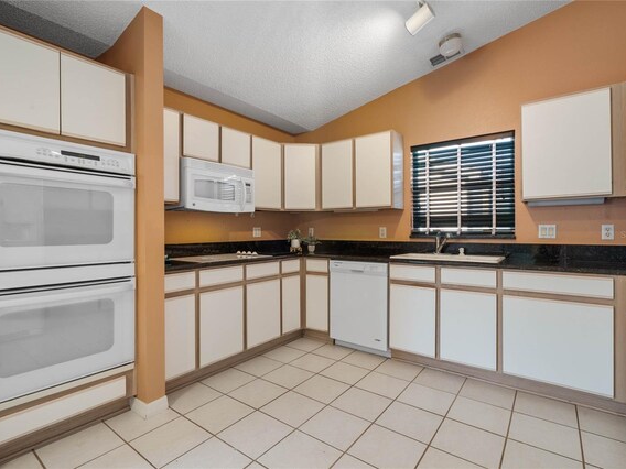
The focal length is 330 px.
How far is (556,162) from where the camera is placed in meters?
2.52

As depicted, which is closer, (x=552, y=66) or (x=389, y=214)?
(x=552, y=66)

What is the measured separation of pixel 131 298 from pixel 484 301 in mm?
2533

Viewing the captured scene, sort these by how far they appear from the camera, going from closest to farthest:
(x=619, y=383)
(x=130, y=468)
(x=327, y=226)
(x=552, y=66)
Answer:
(x=130, y=468) < (x=619, y=383) < (x=552, y=66) < (x=327, y=226)

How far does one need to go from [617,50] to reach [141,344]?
4086mm

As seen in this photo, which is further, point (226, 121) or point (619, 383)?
point (226, 121)

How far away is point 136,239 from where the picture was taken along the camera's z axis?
2120 millimetres

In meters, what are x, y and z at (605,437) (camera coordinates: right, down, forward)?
(1.67, 1.16, 1.89)

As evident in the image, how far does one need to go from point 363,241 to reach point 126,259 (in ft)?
8.24

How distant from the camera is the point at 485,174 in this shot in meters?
3.14

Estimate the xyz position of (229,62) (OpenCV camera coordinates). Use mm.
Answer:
(-719, -1486, 2791)

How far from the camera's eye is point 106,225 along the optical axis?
78.2 inches

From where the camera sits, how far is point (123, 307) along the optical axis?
6.75 ft

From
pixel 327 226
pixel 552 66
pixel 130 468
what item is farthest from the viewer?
pixel 327 226

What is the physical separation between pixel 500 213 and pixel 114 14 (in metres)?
3.43

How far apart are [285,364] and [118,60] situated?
8.96 feet

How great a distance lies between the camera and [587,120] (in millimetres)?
2391

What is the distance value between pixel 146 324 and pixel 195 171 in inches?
51.1

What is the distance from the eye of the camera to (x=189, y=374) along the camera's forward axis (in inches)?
98.0

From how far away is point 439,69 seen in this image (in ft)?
11.0

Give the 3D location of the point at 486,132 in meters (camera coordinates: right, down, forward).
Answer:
(1.63, -0.96, 3.09)

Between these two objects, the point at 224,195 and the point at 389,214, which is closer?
the point at 224,195

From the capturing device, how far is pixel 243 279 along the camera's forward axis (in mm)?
2884
